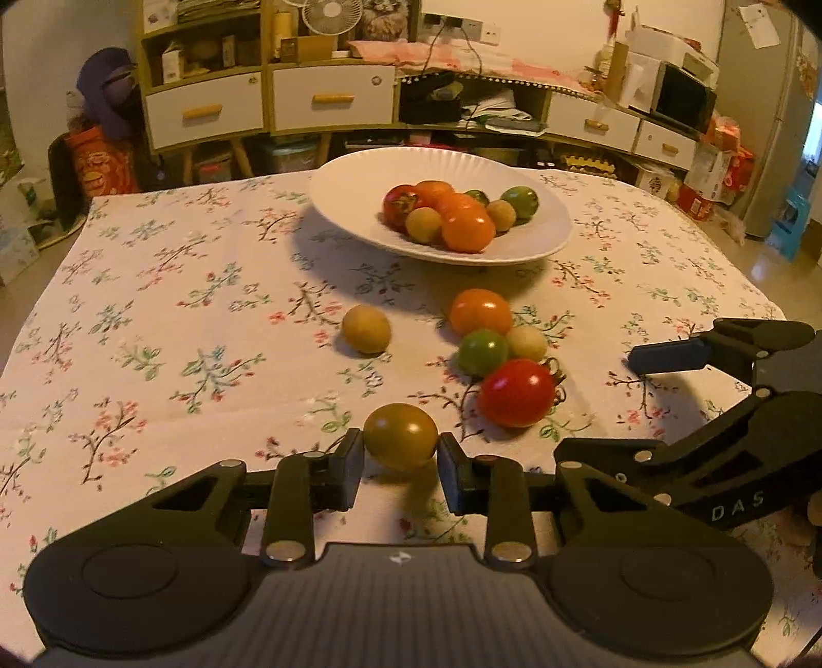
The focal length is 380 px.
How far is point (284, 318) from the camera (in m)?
0.23
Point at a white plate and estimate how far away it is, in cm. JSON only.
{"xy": [360, 169], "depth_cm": 31.8}
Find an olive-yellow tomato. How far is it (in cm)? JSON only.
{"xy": [400, 435], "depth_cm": 14.4}
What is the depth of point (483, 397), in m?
0.18
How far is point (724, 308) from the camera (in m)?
0.28
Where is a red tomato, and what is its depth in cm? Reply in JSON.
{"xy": [516, 392], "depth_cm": 17.3}
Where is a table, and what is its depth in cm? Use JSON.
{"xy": [154, 309], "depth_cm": 22.6}
